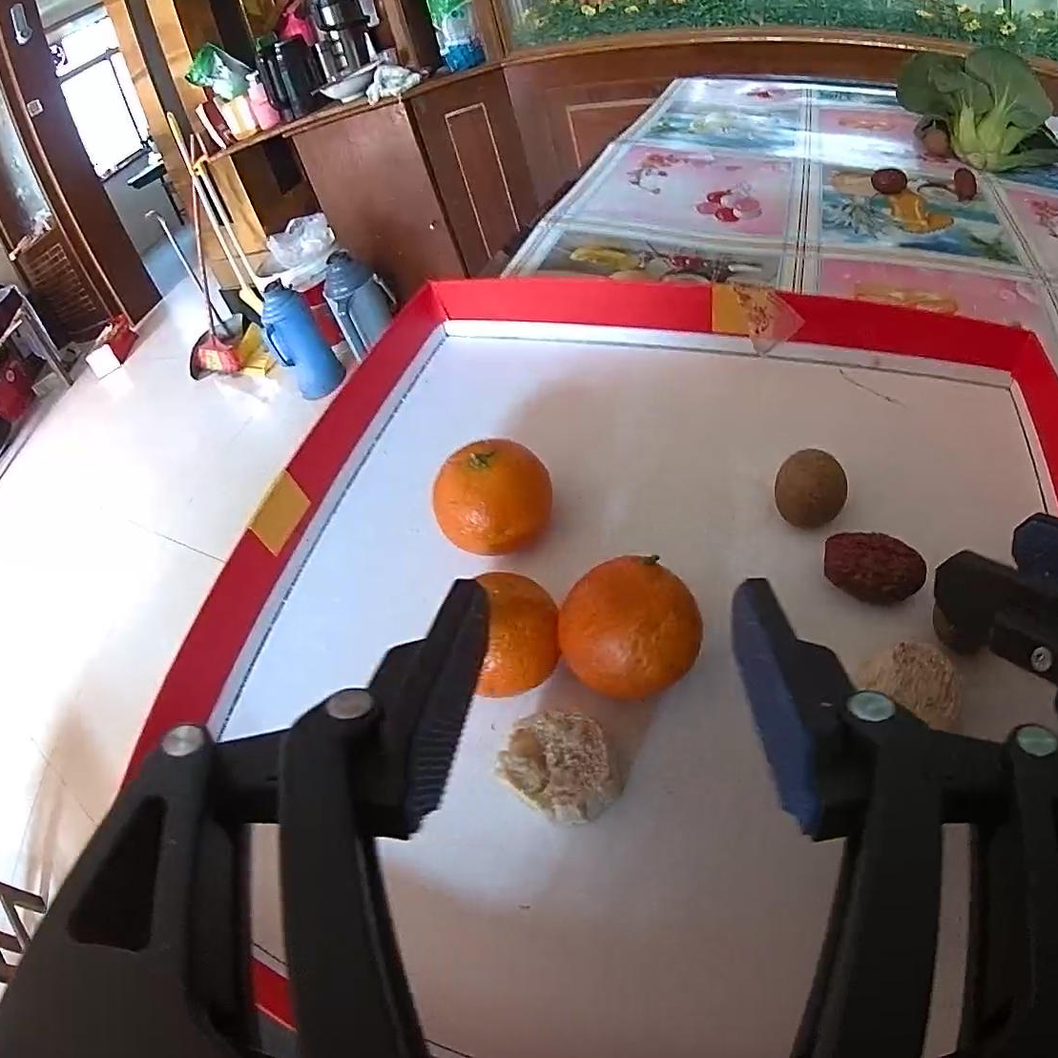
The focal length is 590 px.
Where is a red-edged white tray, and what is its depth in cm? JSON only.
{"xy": [669, 926], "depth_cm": 10.1}
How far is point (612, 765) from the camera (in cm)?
12.2
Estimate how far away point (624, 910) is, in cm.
10.5
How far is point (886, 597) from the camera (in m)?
0.146
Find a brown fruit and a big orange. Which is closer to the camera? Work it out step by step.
Brown fruit: at (812, 483), depth ~ 16.2 cm
Big orange: at (632, 625), depth ~ 12.3 cm
Compare the depths: 12.3 < 16.2
Closer: big orange
